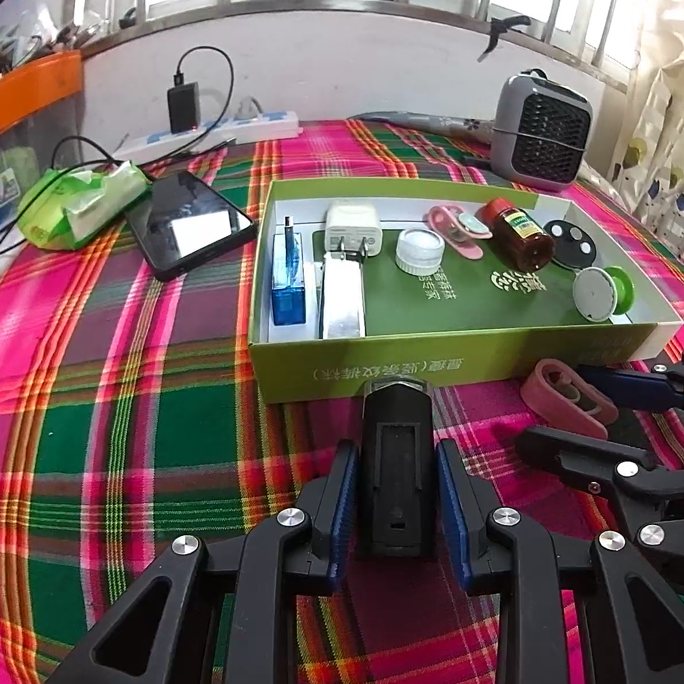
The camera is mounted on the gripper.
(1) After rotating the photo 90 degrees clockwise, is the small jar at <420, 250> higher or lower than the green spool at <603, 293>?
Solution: higher
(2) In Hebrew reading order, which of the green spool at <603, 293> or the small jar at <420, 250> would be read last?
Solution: the small jar
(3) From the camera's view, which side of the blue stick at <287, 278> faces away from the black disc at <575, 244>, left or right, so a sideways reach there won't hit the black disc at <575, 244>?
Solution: left
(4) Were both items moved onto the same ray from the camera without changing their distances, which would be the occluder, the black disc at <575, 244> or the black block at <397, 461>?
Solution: the black block
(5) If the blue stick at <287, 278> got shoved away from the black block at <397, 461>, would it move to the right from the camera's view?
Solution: no
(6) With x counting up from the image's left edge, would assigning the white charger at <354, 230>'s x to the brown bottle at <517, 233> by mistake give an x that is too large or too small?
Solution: too small
